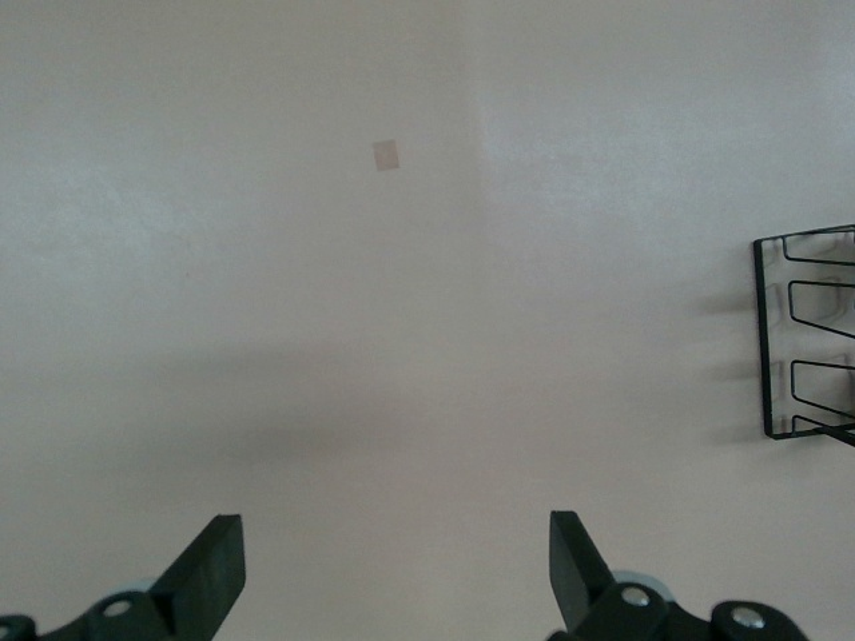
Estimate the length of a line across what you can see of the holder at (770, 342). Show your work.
True size ≈ 23.0 cm
Edges: (803, 233), (803, 437)
Size in pixels = 437 − 233 = 204 px
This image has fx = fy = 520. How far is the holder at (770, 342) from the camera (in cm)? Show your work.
Depth = focal length × true size / size in pixels = 520 × 23.0 / 204 = 58.6 cm
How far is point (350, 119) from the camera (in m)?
0.541
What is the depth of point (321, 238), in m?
0.559
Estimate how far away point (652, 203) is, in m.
0.552
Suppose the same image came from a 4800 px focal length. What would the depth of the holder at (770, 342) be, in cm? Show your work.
Depth = focal length × true size / size in pixels = 4800 × 23.0 / 204 = 541.2 cm
